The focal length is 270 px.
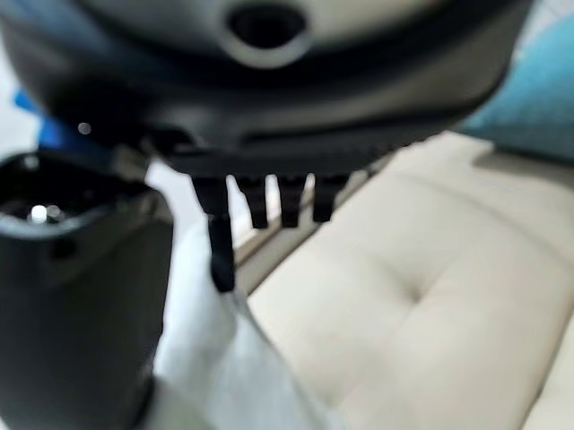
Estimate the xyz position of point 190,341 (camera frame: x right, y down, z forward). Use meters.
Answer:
(-0.051, 0.063, 0.143)

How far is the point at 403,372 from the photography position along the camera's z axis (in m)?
0.335

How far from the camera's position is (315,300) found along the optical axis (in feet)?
1.340

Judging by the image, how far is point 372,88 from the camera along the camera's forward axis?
0.166 ft

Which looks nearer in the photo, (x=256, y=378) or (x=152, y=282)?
(x=152, y=282)

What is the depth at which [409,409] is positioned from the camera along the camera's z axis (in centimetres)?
31.2

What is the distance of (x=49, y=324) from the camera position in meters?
0.068

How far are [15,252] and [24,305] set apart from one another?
0.052 ft

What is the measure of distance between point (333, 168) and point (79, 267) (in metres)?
0.067

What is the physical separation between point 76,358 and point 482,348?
422 mm

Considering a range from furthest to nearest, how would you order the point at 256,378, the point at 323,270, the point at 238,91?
the point at 323,270 > the point at 256,378 > the point at 238,91

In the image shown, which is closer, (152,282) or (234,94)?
(234,94)

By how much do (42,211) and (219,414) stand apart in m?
0.122

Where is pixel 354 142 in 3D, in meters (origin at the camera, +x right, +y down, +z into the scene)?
(0.016, -0.019, 0.064)

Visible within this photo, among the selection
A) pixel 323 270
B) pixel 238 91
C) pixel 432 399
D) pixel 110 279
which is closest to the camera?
pixel 238 91

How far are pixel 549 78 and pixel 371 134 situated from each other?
0.468 meters

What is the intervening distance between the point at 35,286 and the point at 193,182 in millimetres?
60

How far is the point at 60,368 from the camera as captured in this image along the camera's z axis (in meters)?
0.075

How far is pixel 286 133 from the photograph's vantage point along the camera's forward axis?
0.201 ft

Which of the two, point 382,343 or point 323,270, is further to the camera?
point 323,270

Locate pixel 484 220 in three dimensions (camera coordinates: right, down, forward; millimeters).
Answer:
(327, -6, 442)

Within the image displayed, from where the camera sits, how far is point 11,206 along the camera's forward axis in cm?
6.3

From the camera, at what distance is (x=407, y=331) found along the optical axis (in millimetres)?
362
